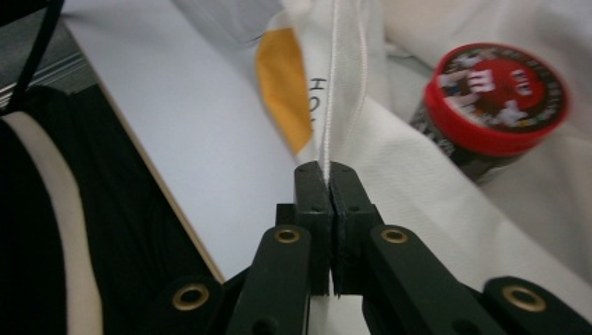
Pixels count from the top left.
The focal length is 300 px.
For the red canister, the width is 0.062 m.
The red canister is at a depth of 0.144 m.
